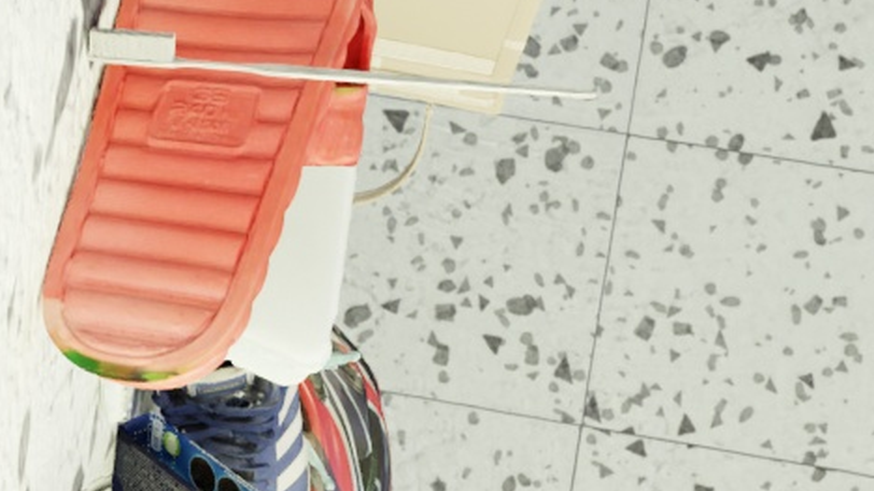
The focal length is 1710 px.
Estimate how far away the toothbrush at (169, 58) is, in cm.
60.9
